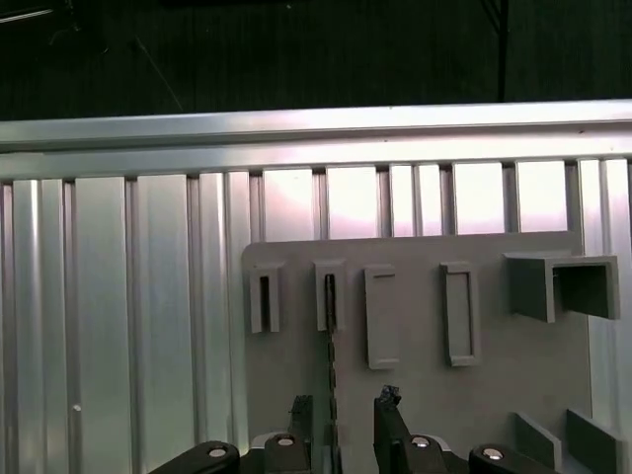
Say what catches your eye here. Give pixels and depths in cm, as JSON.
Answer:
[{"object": "grey holder plate", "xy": [414, 394], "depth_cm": 23.4}, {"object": "holder blocks", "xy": [330, 295], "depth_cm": 21.7}]

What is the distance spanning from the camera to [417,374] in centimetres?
23.4

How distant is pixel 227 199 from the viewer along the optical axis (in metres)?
0.244

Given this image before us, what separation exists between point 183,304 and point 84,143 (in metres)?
0.121

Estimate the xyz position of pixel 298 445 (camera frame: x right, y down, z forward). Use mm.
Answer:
(-5, 57, 108)

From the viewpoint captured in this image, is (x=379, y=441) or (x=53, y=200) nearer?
(x=379, y=441)

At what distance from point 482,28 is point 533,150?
1.058m

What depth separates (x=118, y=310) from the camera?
0.242 m

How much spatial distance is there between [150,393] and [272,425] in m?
0.078

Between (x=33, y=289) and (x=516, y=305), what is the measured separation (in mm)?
296

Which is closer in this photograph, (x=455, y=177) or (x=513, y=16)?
(x=455, y=177)

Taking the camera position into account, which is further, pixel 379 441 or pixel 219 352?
pixel 219 352

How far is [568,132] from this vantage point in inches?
9.67

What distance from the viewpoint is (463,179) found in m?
0.244

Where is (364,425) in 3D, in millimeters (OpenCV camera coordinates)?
(29, 110, 233)

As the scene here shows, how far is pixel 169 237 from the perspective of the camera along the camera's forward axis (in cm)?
24.3

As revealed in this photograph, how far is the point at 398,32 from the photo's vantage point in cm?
109.0

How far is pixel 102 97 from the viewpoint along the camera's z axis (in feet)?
3.574
